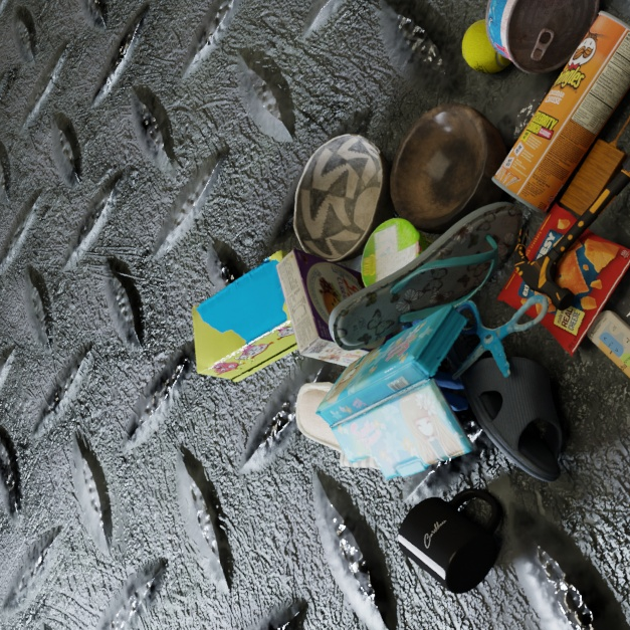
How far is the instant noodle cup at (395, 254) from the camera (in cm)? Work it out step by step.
Endpoints: (364, 286), (433, 237)
True size: about 10.5 cm
Size in the image = sqrt((433 - 364)^2 + (286 - 237)^2) = 85 px
Focal length: about 920 px
Depth = focal length * true size / size in the image = 920 * 10.5 / 85 = 113.6 cm
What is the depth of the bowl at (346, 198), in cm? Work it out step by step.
Endpoints: (340, 135), (340, 262)
True size: about 17.4 cm
Size in the image = 262 - 135 = 127 px
Depth = focal length * true size / size in the image = 920 * 17.4 / 127 = 126.0 cm
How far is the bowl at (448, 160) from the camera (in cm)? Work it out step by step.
Endpoints: (443, 104), (443, 231)
True size: about 15.9 cm
Size in the image = 231 - 104 = 127 px
Depth = focal length * true size / size in the image = 920 * 15.9 / 127 = 115.2 cm
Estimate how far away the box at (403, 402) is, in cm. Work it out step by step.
Endpoints: (421, 318), (420, 472)
True size: about 17.4 cm
Size in the image = sqrt((421 - 420)^2 + (472 - 318)^2) = 154 px
Depth = focal length * true size / size in the image = 920 * 17.4 / 154 = 103.9 cm
